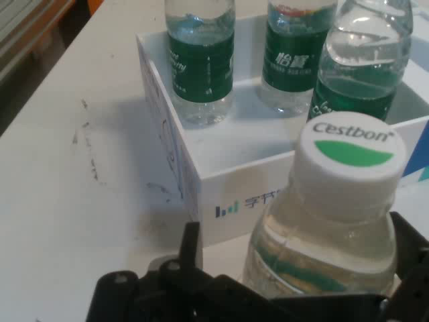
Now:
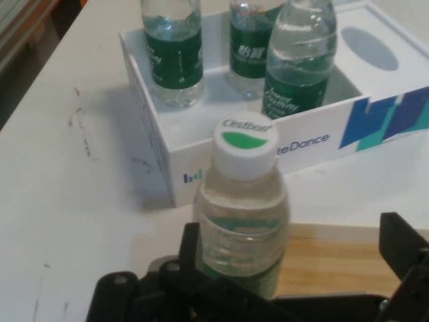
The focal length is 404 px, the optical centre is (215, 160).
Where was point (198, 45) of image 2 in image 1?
[230, 51]
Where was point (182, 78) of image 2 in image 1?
[209, 90]
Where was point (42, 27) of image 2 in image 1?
[49, 38]
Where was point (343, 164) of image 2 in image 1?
[403, 196]
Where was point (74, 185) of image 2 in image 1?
[77, 215]
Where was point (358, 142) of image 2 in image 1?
[423, 170]
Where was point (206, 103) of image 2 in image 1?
[235, 120]
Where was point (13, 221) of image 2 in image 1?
[1, 259]
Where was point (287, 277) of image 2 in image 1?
out of view
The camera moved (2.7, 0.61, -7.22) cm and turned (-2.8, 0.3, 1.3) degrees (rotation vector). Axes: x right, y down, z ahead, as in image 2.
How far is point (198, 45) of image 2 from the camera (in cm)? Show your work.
Same point in image 1: (230, 51)
Lens distortion: small
With the camera's turn undone = (230, 51) rotated by (2.8, -0.3, -1.3) degrees = (225, 29)
Parallax in x = 225 - 198 = 27 px
Pixels from centre = 225 - 215 = 10 px
Depth = (focal length * move right - pixels from centre * move ahead) / parallax = (404 * 2.7 - 10 * (-7.22)) / 27 = (1090.8 - (-72.2)) / 27 = 1163 / 27 = 43.1 cm
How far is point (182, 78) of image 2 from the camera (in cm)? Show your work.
Same point in image 1: (209, 90)
Lens distortion: small
With the camera's turn undone = (209, 90) rotated by (2.8, -0.3, -1.3) degrees = (205, 70)
Parallax in x = 205 - 182 = 23 px
Pixels from centre = 205 - 215 = -10 px
Depth = (focal length * move right - pixels from centre * move ahead) / parallax = (404 * 2.7 - (-10) * (-7.22)) / 23 = (1090.8 - 72.2) / 23 = 1018.6 / 23 = 44.3 cm
